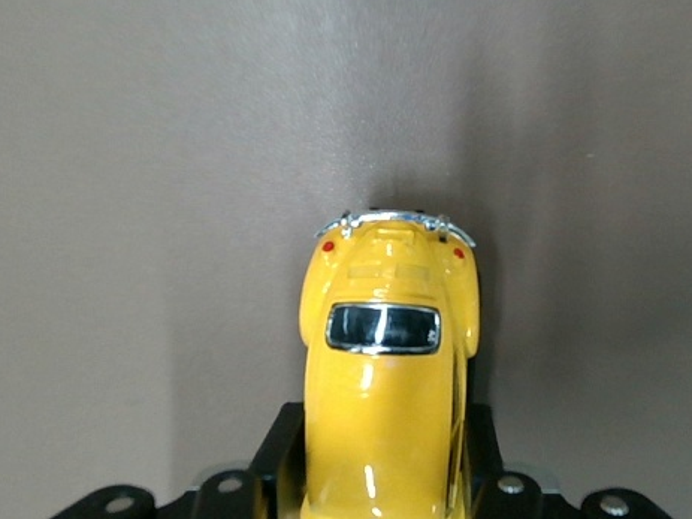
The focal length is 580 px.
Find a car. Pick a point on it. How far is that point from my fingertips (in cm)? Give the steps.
Where the fingertips would meet: pixel (385, 436), depth ≈ 16.4 cm
Car: pixel (392, 289), depth ≈ 14.2 cm
Forward = object depth − fingertip depth = 14.2 − 16.4 = -2.2 cm
Right of the fingertips ≈ 0.3 cm
Down from the fingertips ≈ -4.5 cm
Distance = √(forward² + right² + down²) = √((-2.2)² + 0.3² + (-4.5)²) = 5.0 cm
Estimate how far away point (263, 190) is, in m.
0.185
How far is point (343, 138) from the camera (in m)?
0.180
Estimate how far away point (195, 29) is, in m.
0.175
